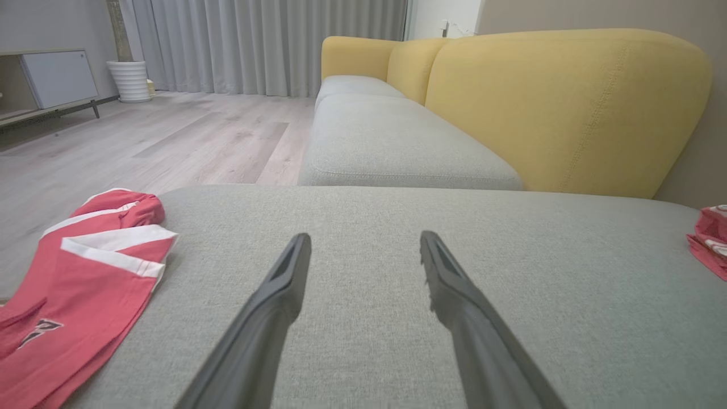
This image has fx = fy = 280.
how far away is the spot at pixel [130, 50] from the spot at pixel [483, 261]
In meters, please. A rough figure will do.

4.0 m.

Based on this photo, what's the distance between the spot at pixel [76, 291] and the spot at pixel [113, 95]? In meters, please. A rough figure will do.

3.5 m.

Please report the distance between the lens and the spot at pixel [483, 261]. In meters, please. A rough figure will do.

0.3 m.

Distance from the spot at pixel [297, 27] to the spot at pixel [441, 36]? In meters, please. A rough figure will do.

1.9 m.

